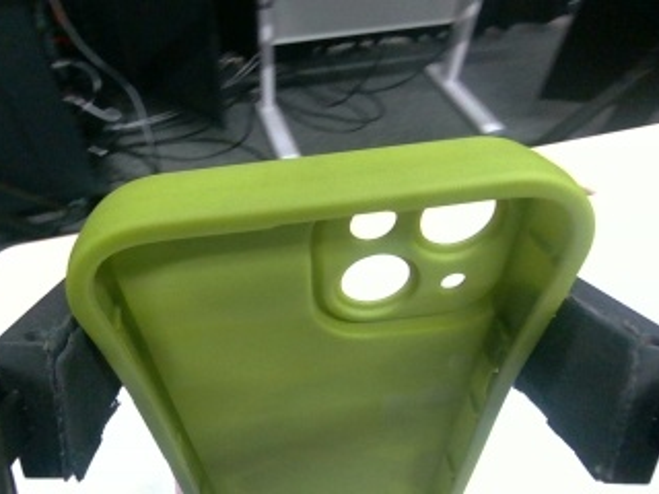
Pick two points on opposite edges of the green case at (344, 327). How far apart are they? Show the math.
True span ≈ 7.5 cm
Edges: (103, 354), (560, 304)
Span in the image = √((560 − 103)² + (354 − 304)²) = 460 px
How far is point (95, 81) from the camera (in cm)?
154.6
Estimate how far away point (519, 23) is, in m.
2.140
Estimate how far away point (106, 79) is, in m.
1.581
